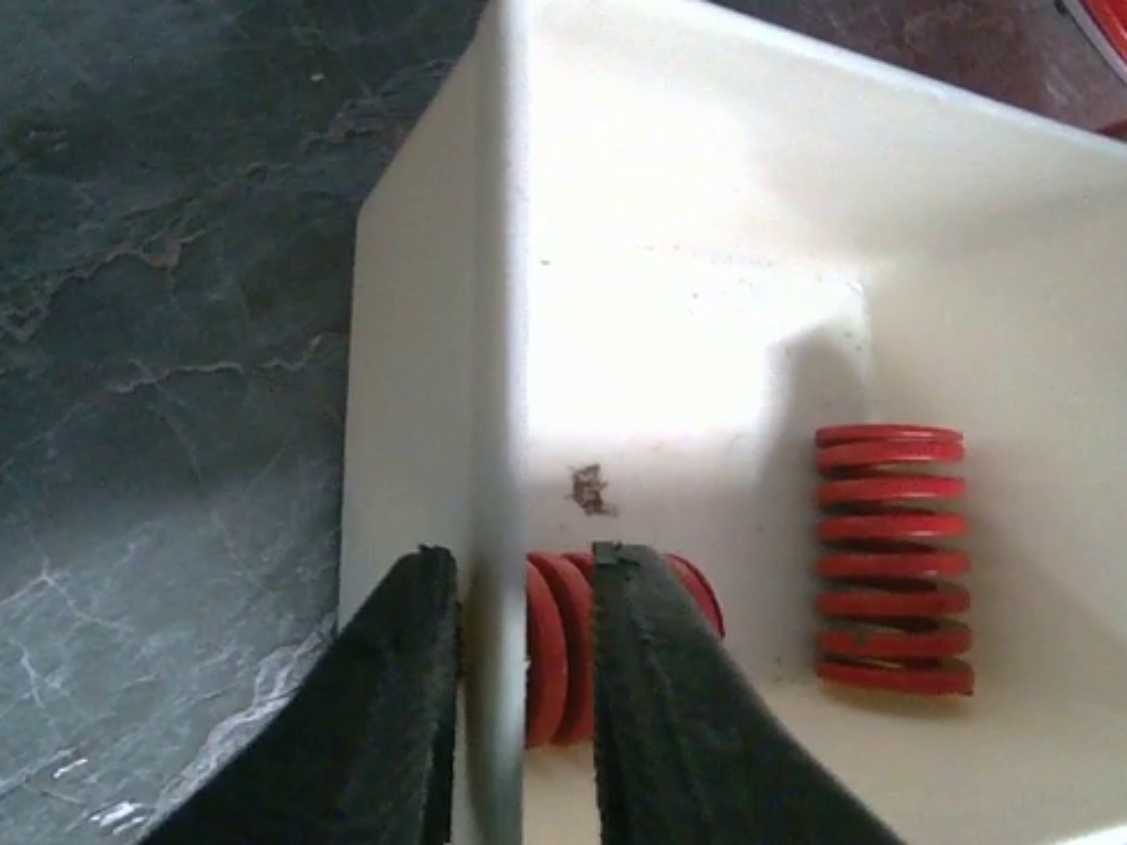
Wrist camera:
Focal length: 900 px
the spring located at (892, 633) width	2.7 cm
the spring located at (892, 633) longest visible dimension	4.9 cm
